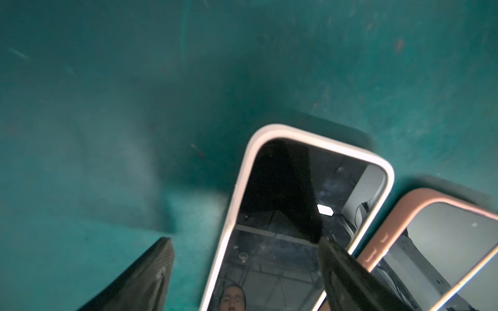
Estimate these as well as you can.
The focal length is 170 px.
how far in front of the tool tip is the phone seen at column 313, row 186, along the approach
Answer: About 15mm, forward only.
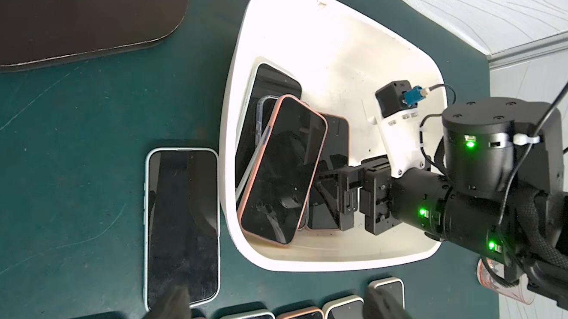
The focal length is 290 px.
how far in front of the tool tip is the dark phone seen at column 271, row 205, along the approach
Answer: About 180mm, forward only.
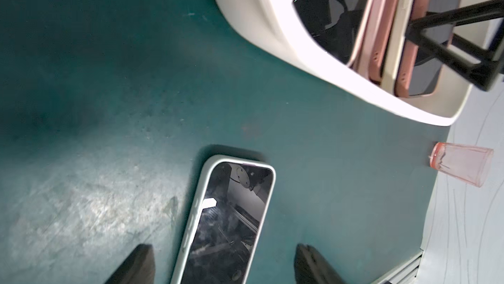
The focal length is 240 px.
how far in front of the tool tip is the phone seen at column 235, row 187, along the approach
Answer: About 86mm, forward only.
